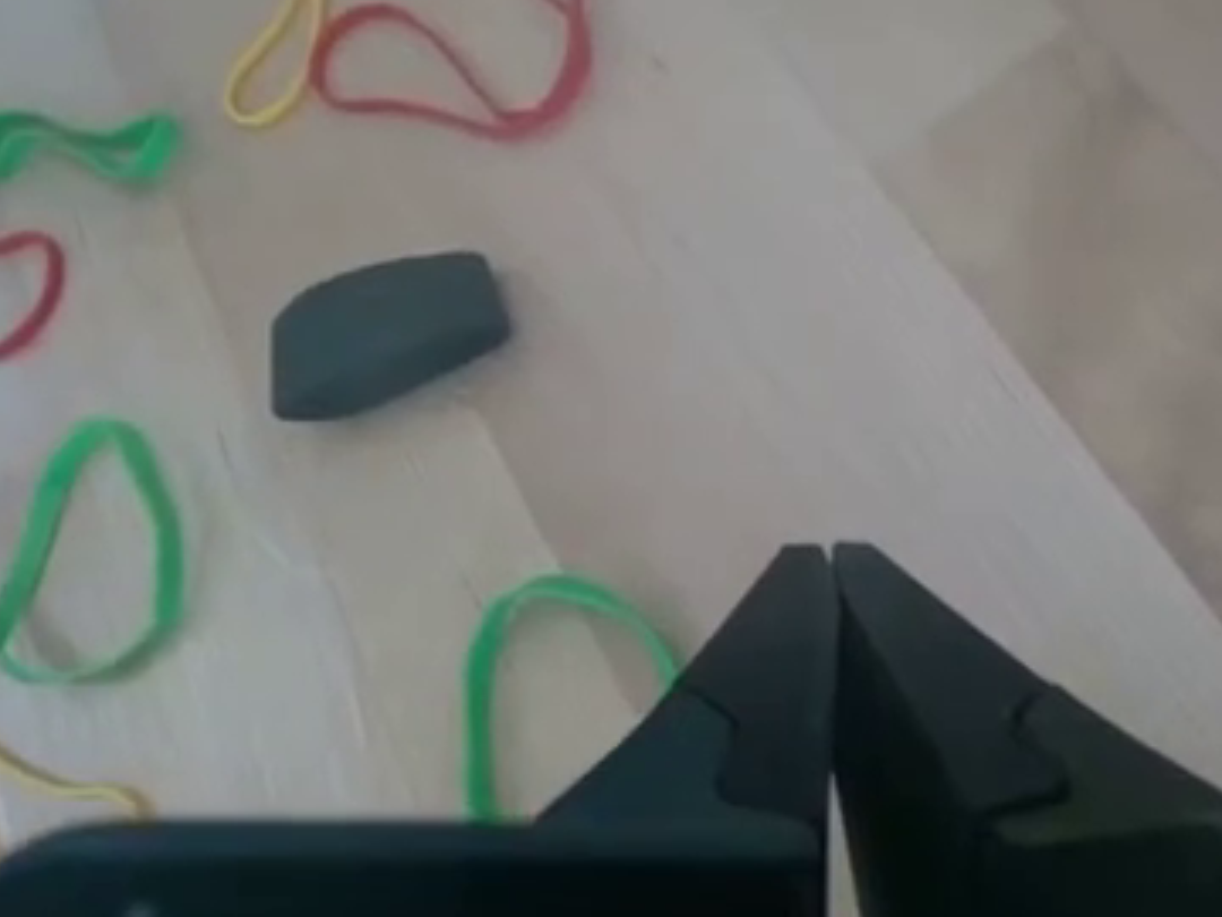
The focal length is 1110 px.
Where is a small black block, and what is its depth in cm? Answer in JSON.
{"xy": [405, 317], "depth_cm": 22.3}
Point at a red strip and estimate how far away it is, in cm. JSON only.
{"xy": [22, 242], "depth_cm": 29.1}
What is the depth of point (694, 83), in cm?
23.4
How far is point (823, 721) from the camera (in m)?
0.071
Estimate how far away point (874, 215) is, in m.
0.212
